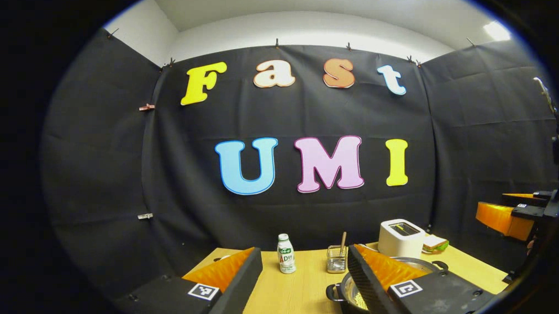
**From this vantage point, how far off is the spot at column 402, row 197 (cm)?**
74.0 centimetres

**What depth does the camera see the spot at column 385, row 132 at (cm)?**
79.3 centimetres

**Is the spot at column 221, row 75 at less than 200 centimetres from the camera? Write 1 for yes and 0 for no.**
1

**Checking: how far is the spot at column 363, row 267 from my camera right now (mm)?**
82 millimetres

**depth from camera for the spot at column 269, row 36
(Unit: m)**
0.922 metres

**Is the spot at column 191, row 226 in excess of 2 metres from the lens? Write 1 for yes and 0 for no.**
0

